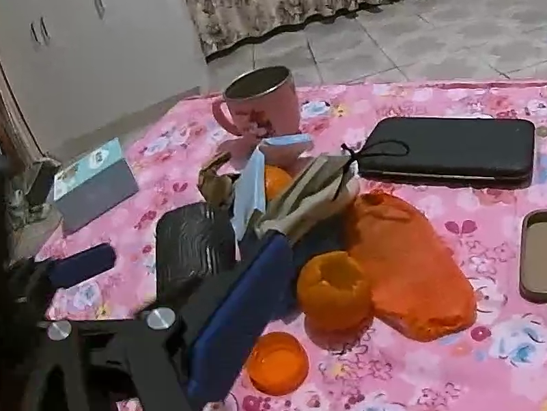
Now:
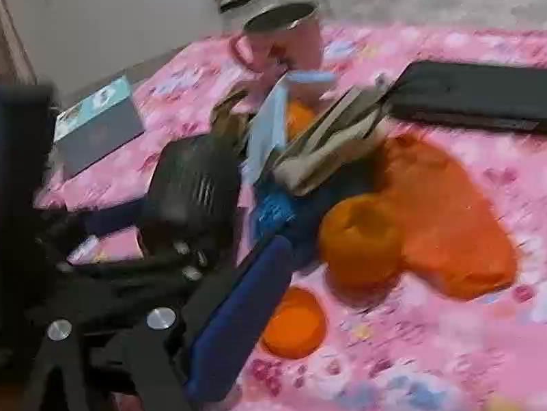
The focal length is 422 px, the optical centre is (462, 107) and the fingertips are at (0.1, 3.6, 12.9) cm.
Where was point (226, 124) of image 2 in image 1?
[213, 186]
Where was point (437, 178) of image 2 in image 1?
[402, 232]
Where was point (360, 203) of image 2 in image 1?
[333, 258]
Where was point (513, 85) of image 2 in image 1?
[474, 138]
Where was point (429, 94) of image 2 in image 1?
[395, 153]
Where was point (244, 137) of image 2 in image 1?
[229, 197]
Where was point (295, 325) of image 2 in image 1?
[280, 365]
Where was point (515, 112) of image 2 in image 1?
[476, 165]
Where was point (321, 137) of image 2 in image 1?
[295, 201]
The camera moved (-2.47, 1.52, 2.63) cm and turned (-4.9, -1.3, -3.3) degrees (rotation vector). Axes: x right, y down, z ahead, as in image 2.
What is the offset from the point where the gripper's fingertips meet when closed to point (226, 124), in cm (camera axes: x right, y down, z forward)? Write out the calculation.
Same point in image 1: (213, 186)
Lens distortion: too large to triangulate
Estimated depth ≈ 29.6 cm
Right of the camera ≈ -18.7 cm
Down from the camera ≈ 1.4 cm
From the fingertips = (right, down, depth) − fingertips = (-18.7, 1.4, 29.6) − (0.1, 3.6, 12.9) = (-18.8, -2.2, 16.7) cm
Between the fingers? no
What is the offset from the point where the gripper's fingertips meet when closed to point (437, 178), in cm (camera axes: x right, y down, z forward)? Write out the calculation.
Same point in image 1: (402, 232)
Lens distortion: too large to triangulate
Estimated depth ≈ 27.3 cm
Right of the camera = (x − centre x) × depth ÷ focal length = (437 − 462) × 27.3 ÷ 422 = -1.6 cm
Down from the camera = (y − centre y) × depth ÷ focal length = (178 − 107) × 27.3 ÷ 422 = 4.6 cm
From the fingertips = (right, down, depth) − fingertips = (-1.6, 4.6, 27.3) − (0.1, 3.6, 12.9) = (-1.7, 1.0, 14.4) cm
Between the fingers? no
